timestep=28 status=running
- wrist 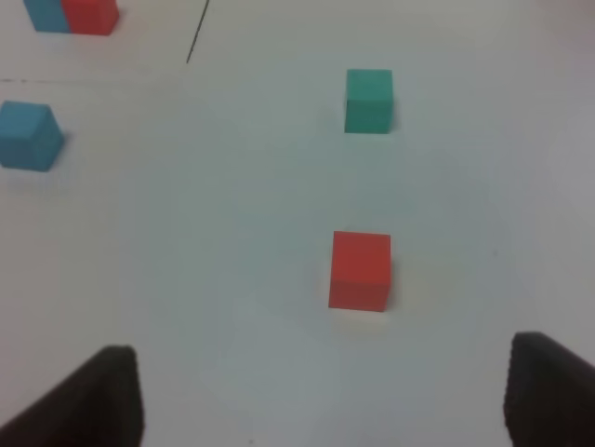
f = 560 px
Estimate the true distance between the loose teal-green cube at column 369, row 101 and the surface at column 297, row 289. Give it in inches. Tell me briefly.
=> Approximately 7.2in.
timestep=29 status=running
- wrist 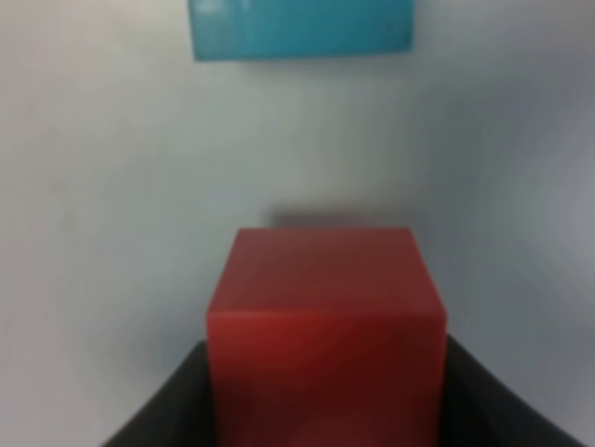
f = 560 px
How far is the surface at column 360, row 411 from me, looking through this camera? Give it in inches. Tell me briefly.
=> Roughly 4.3in.
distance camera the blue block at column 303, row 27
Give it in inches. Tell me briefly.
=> About 4.2in.
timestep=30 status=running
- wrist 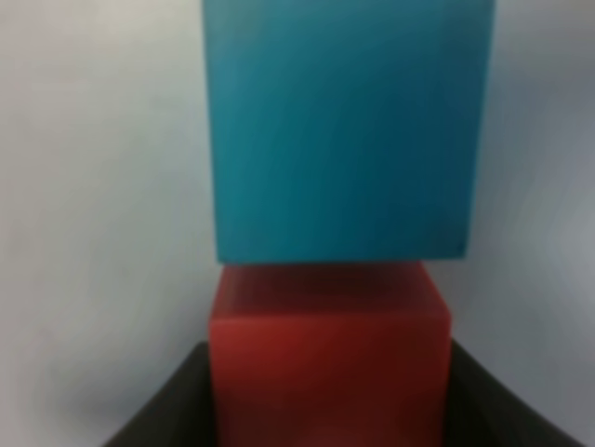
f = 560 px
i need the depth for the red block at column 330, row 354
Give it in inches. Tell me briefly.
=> Somewhere near 3.7in.
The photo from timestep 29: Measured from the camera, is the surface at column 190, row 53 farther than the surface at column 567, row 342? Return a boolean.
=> False
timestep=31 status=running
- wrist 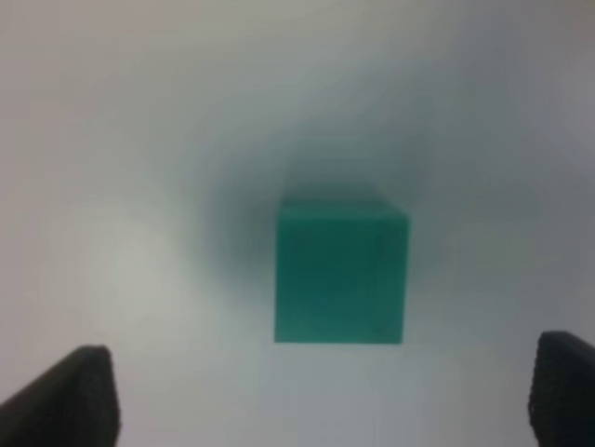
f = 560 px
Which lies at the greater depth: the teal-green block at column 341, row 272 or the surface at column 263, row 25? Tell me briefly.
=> That would be the surface at column 263, row 25.
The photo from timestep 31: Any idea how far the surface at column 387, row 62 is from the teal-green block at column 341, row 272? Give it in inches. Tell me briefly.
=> Around 3.2in, point to point.
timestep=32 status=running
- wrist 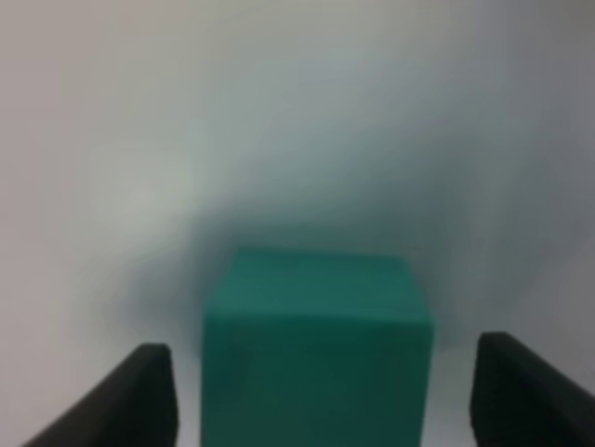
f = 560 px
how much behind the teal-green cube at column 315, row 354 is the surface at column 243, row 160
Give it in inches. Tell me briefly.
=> 1.1in, approximately.
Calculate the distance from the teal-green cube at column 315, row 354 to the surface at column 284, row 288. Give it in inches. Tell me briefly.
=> That's roughly 0.7in.
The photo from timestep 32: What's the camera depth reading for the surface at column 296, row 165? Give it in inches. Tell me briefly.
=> That's 5.4in.
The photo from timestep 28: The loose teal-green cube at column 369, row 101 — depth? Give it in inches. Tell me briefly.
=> Estimated at 19.4in.
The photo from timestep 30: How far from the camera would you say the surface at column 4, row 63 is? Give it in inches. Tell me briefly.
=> That's 4.8in.
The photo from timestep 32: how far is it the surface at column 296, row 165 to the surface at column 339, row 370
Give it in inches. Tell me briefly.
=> Estimated: 2.0in.
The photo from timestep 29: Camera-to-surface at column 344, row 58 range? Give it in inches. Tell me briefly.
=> The surface at column 344, row 58 sits about 5.8in away.
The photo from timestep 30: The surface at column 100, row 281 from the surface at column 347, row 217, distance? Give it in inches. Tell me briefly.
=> Estimated: 2.8in.
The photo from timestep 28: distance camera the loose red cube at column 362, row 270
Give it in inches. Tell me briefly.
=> The depth is 14.8in.
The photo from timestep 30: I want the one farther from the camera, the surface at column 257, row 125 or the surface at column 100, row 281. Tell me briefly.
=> The surface at column 100, row 281 is more distant.
